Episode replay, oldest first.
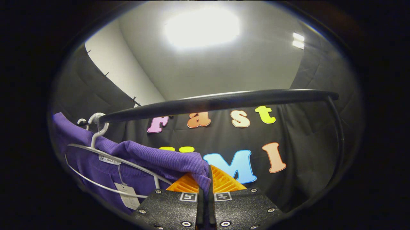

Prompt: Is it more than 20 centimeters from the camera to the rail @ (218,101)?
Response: no

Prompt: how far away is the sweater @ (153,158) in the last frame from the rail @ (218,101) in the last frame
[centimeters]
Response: approximately 11.2 centimeters

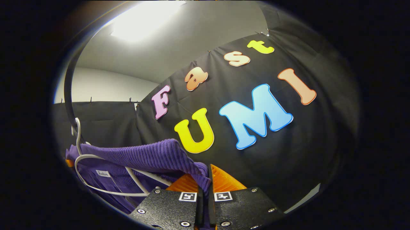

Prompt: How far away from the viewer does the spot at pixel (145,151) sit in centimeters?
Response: approximately 9.4 centimeters

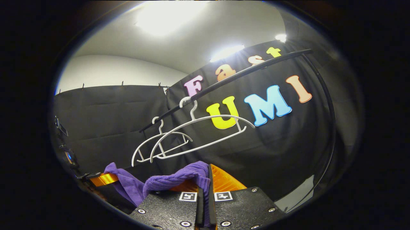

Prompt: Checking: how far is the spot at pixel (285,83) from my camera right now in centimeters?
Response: approximately 65.3 centimeters

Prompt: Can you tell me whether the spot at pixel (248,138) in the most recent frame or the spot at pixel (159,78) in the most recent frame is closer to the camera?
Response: the spot at pixel (248,138) in the most recent frame

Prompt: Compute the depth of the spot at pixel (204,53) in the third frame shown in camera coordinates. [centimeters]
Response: approximately 217.0 centimeters

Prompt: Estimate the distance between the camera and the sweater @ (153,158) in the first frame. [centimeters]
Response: approximately 11.1 centimeters

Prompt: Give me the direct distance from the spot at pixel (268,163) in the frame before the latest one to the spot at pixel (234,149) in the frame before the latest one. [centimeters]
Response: approximately 21.1 centimeters

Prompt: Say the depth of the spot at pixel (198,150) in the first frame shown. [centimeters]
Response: approximately 73.0 centimeters

